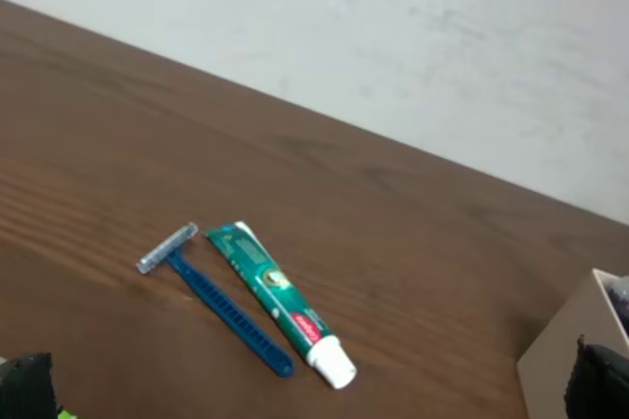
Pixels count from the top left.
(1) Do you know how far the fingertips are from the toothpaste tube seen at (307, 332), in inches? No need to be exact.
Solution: About 9 in.
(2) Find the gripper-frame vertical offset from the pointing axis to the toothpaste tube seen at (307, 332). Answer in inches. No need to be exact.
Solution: Down 6 in.
